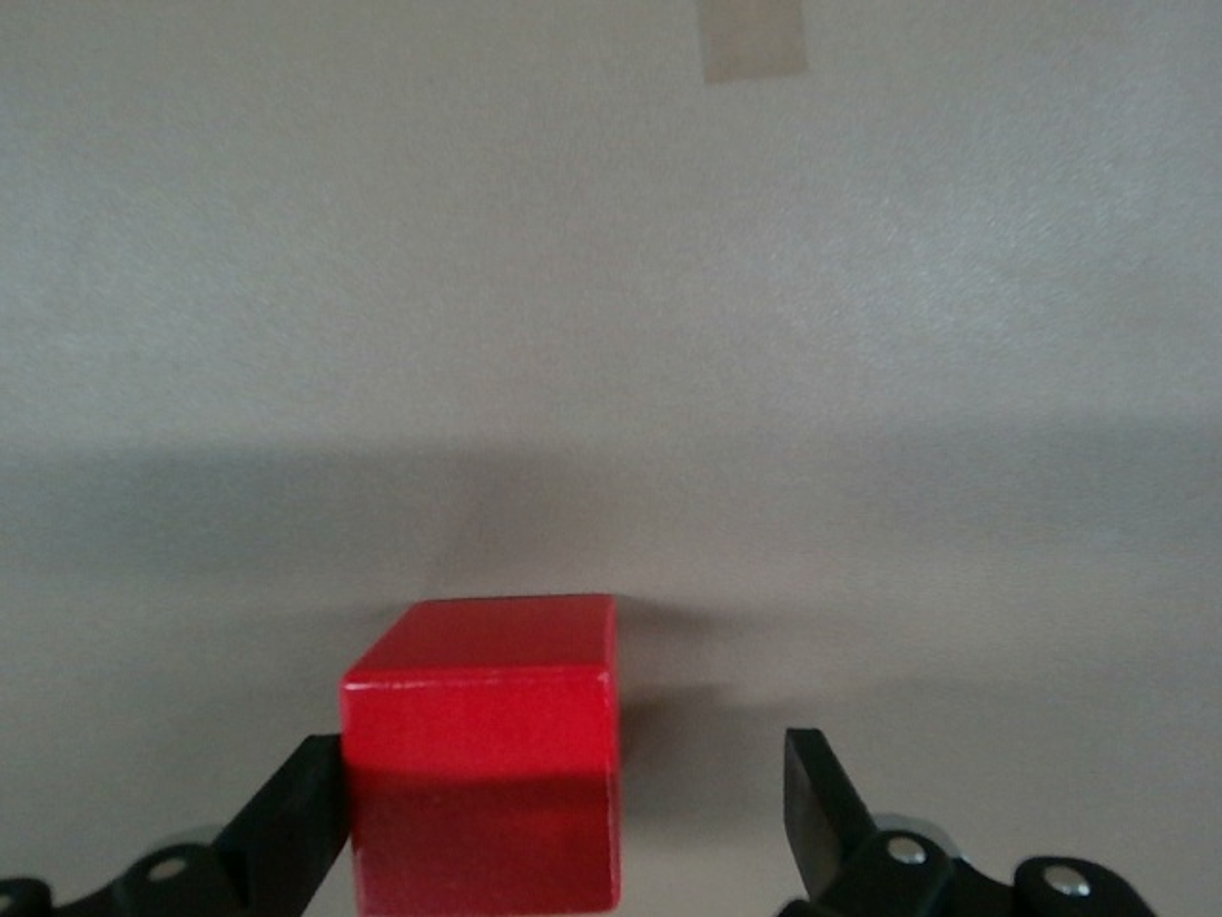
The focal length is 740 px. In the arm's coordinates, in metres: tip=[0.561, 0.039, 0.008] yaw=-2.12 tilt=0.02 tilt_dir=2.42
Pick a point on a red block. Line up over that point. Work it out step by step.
Red block: at (482, 711)
Where the gripper would land: (570, 746)
Offset right in the picture ~ -0.014 m
Offset up in the picture ~ 0.022 m
Picture right, in the arm's axes = (cos(yaw), sin(yaw)) = (cos(-2.12), sin(-2.12)) = (-0.522, -0.853)
Picture up, in the arm's axes = (-sin(yaw), cos(yaw)) = (0.853, -0.522)
Move = offset right * picture right + offset up * picture up = -0.014 * (-0.522, -0.853) + 0.022 * (0.853, -0.522) = (0.026, 0.000) m
New position = tip + move = (0.561, 0.039) + (0.026, 0.000) = (0.587, 0.039) m
Distance to move = sqrt(0.026**2 + 0.000**2) = 0.026 m
Lined up before the move (within 0.02 m)? 0.026 >= 0.02, so no
